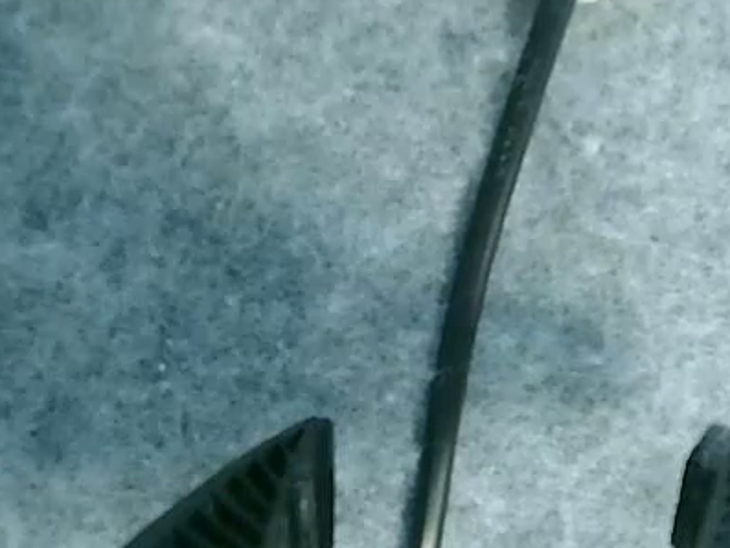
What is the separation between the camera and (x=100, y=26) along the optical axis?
0.428ft

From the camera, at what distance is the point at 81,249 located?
0.130 m

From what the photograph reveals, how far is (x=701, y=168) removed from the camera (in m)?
0.136

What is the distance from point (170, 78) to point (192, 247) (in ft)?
0.087

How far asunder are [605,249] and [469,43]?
0.040 meters

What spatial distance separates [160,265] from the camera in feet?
0.430

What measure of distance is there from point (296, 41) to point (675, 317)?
0.076 meters

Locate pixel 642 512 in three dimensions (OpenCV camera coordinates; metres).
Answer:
(0.046, 0.039, 0.135)

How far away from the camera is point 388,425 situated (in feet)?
0.436

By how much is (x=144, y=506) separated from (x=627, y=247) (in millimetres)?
88

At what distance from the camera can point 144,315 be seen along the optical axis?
0.131 m

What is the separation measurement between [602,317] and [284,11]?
7.1 cm

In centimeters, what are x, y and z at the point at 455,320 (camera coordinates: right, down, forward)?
(1.4, 0.8, 13.2)

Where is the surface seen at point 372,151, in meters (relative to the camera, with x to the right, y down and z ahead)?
(0.001, -0.020, 0.133)

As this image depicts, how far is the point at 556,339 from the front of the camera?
0.442 ft

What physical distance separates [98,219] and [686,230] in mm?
95

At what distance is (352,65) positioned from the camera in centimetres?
13.3

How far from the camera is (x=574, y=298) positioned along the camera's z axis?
135 millimetres
